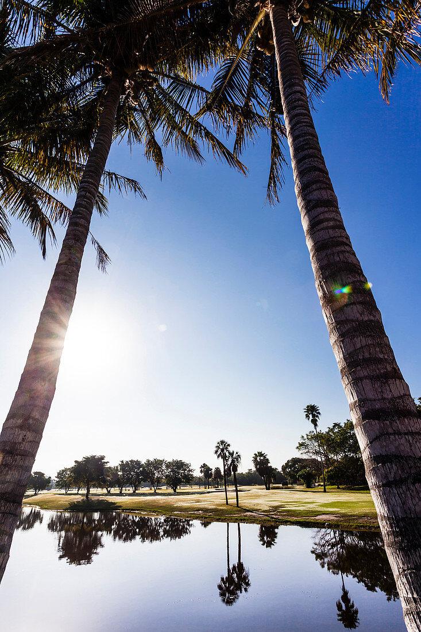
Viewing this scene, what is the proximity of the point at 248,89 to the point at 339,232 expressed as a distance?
7519 mm

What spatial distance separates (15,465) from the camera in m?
3.36

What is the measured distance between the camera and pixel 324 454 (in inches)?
2763

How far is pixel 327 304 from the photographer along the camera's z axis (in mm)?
2703

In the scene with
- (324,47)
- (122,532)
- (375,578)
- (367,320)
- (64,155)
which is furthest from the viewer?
(122,532)

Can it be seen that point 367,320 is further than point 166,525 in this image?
No

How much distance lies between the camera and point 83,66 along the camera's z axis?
8.23 meters

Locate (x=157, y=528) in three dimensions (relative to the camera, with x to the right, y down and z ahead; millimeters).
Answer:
(-6156, 24525, 35906)

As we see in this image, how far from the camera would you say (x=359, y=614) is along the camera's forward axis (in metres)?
12.7

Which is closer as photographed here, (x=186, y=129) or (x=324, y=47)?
(x=324, y=47)

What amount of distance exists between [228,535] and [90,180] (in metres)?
34.1

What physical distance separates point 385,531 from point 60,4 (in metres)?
10.5

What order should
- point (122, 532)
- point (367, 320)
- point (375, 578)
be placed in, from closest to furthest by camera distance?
point (367, 320) → point (375, 578) → point (122, 532)

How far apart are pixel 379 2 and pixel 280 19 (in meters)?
1.60

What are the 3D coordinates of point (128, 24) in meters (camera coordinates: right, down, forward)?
(-1.68, -5.97, 6.39)

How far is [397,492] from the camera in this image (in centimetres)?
183

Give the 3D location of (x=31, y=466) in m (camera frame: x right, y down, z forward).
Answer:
(-2.02, 1.69, 3.52)

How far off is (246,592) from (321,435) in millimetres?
59298

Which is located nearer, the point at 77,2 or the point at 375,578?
the point at 77,2

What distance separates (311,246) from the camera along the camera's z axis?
3078 millimetres

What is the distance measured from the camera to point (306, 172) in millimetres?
3465

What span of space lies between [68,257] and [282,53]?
4765 millimetres

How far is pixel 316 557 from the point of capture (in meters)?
20.7
